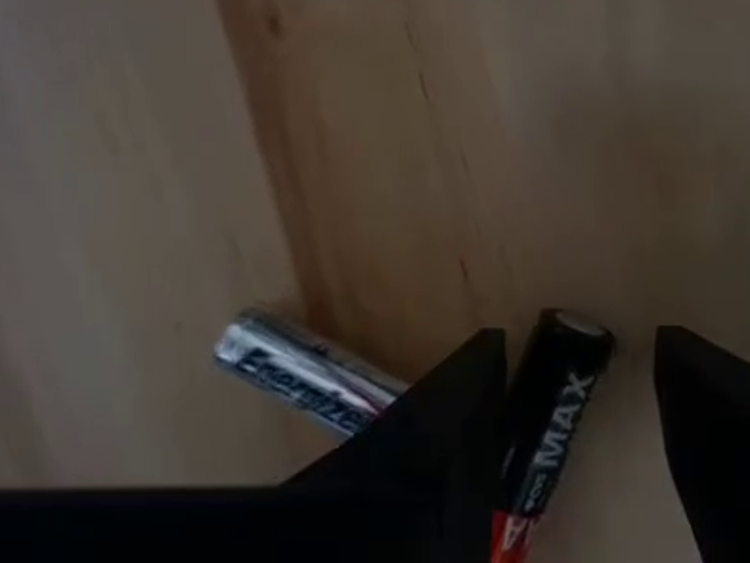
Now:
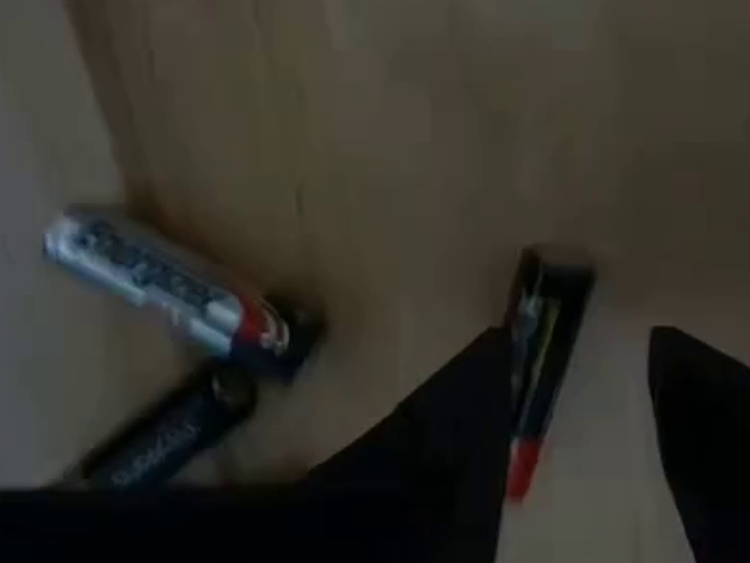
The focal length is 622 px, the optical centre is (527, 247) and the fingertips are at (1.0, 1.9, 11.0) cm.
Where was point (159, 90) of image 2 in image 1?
[332, 185]
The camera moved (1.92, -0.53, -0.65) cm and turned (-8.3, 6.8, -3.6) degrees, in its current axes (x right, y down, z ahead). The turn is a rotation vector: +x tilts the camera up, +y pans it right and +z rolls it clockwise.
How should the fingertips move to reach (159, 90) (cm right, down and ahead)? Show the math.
In image 1: (332, 185)
Lens distortion: small
Corrected for the turn = (332, 185) rotated by (8.3, -6.8, 3.6) degrees = (248, 71)
Shift in x = 248 - 159 = 89 px
Pixels from centre = 248 - 527 = -279 px
Depth = (focal length × move right - pixels from centre × move ahead) / shift = (622 × 1.92 - (-279) × (-0.65)) / 89 = (1194.24 - 181.35) / 89 = 1012.89 / 89 = 11.4 cm
Right of the camera = (x - centre x) × depth / focal length = (159 - 527) × 11.4 / 622 = -6.7 cm
Down from the camera = (y - centre y) × depth / focal length = (90 - 247) × 11.4 / 622 = -2.9 cm
From the fingertips = (right, down, depth) - fingertips = (-6.7, -2.9, 11.4) - (1.0, 1.9, 11.0) = (-7.7, -4.8, 0.4) cm
Would closing now pinch that exact spot? no
